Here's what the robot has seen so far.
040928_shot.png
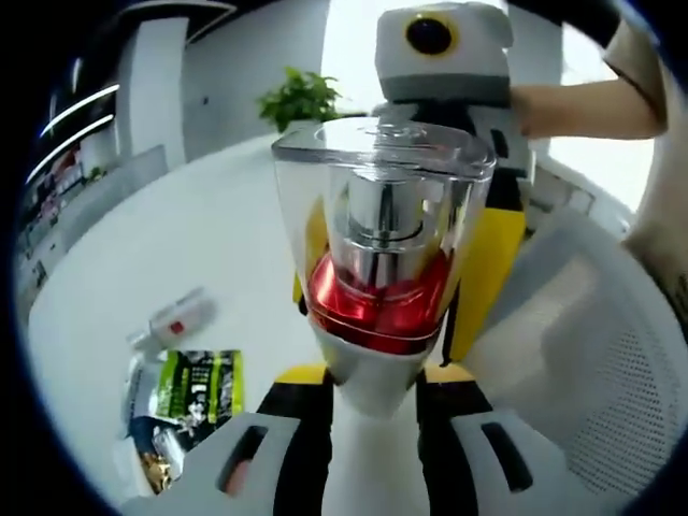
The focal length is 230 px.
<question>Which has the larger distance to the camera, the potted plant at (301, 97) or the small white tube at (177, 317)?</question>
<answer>The potted plant</answer>
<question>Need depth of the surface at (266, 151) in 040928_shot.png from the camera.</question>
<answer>33.3 inches</answer>
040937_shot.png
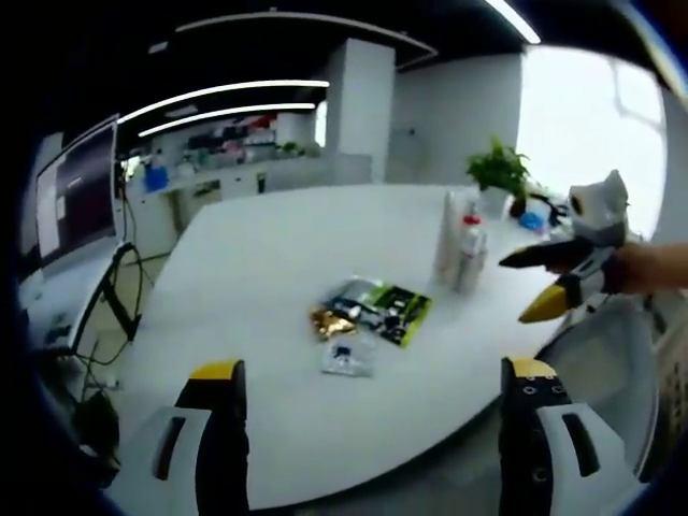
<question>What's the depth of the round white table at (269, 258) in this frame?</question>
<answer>18.7 inches</answer>
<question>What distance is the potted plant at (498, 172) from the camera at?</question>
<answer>34.5 inches</answer>
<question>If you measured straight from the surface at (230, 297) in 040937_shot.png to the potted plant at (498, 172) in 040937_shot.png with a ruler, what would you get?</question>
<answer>43.9 inches</answer>
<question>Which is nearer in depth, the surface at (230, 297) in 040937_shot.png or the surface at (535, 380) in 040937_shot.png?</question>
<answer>The surface at (535, 380) in 040937_shot.png</answer>
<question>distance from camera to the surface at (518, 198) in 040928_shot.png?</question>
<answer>2.6 inches</answer>
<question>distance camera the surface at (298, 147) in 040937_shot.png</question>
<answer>183.5 inches</answer>
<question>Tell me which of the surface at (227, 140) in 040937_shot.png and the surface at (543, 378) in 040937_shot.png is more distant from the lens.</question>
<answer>The surface at (227, 140) in 040937_shot.png</answer>
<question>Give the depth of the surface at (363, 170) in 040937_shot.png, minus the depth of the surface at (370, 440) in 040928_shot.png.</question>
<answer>73.7 inches</answer>
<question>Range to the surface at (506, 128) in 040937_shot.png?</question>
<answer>71.7 inches</answer>
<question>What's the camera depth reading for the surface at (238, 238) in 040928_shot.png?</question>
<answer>12.6 inches</answer>
